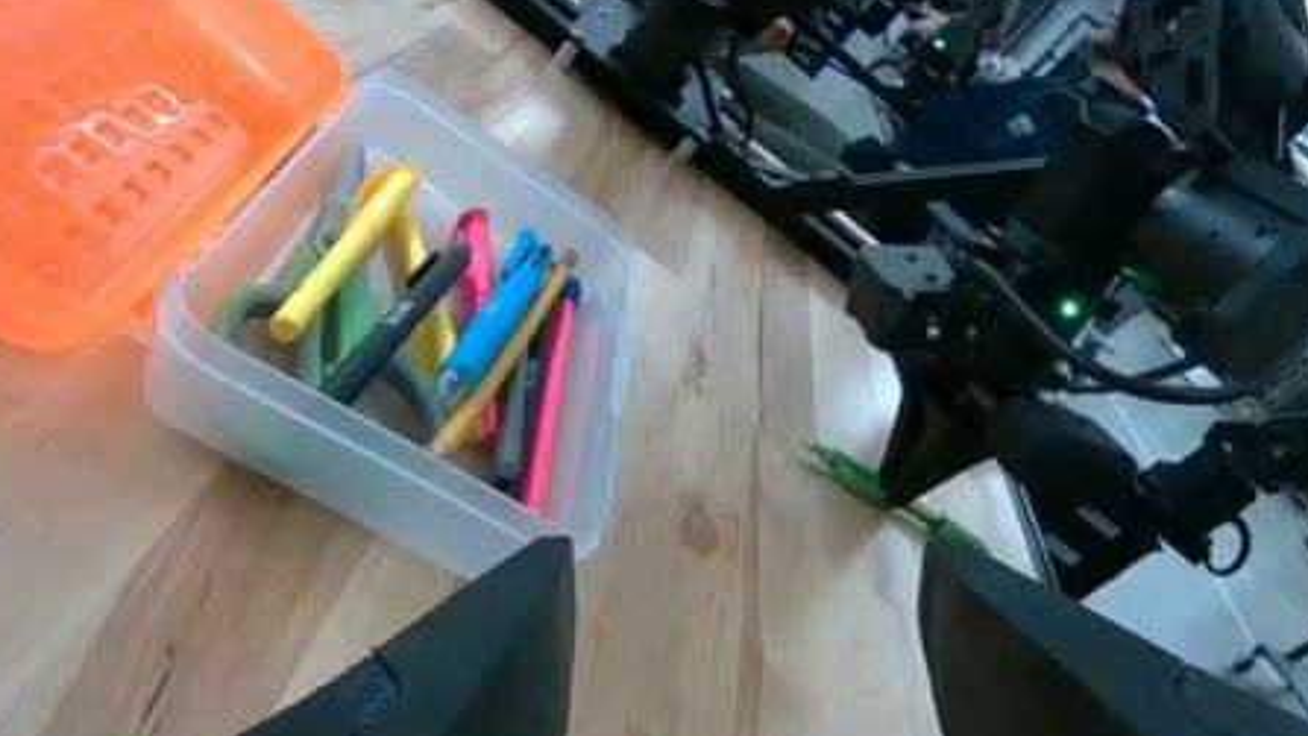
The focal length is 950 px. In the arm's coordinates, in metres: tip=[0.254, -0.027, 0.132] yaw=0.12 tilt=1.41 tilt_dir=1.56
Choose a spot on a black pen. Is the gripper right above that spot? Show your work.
Black pen: pixel (429, 282)
Where the gripper would land: below the image
Offset right in the image ≈ -0.041 m
Offset up in the image ≈ 0.222 m
Image right, in the arm's axes = (cos(yaw), sin(yaw)) = (cos(0.12), sin(0.12)) = (0.993, 0.120)
Image up, in the arm's axes = (-sin(yaw), cos(yaw)) = (-0.120, 0.993)
Move = offset right * image right + offset up * image up = -0.041 * (0.993, 0.120) + 0.222 * (-0.120, 0.993) = (-0.067, 0.216) m
Goal = tip + move = (0.254, -0.027) + (-0.067, 0.216) = (0.187, 0.189) m
Distance to move = sqrt((-0.067)^2 + 0.216^2) = 0.226 m
Lined up (within 0.02 m)? 0.226 >= 0.02, so no
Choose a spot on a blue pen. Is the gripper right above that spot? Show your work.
Blue pen: pixel (529, 265)
Where the gripper would land: below the image
Offset right in the image ≈ -0.011 m
Offset up in the image ≈ 0.273 m
Image right, in the arm's axes = (cos(yaw), sin(yaw)) = (cos(0.12), sin(0.12)) = (0.993, 0.120)
Image up, in the arm's axes = (-sin(yaw), cos(yaw)) = (-0.120, 0.993)
Move = offset right * image right + offset up * image up = -0.011 * (0.993, 0.120) + 0.273 * (-0.120, 0.993) = (-0.044, 0.270) m
Goal = tip + move = (0.254, -0.027) + (-0.044, 0.270) = (0.210, 0.243) m
Distance to move = sqrt((-0.044)^2 + 0.270^2) = 0.274 m
Lined up (within 0.02 m)? 0.274 >= 0.02, so no
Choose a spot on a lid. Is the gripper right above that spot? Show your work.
Lid: pixel (33, 83)
Where the gripper would land: below the image
Offset right in the image ≈ -0.173 m
Offset up in the image ≈ 0.221 m
Image right, in the arm's axes = (cos(yaw), sin(yaw)) = (cos(0.12), sin(0.12)) = (0.993, 0.120)
Image up, in the arm's axes = (-sin(yaw), cos(yaw)) = (-0.120, 0.993)
Move = offset right * image right + offset up * image up = -0.173 * (0.993, 0.120) + 0.221 * (-0.120, 0.993) = (-0.198, 0.199) m
Goal = tip + move = (0.254, -0.027) + (-0.198, 0.199) = (0.056, 0.172) m
Distance to move = sqrt((-0.198)^2 + 0.199^2) = 0.281 m
Lined up (within 0.02 m)? 0.281 >= 0.02, so no
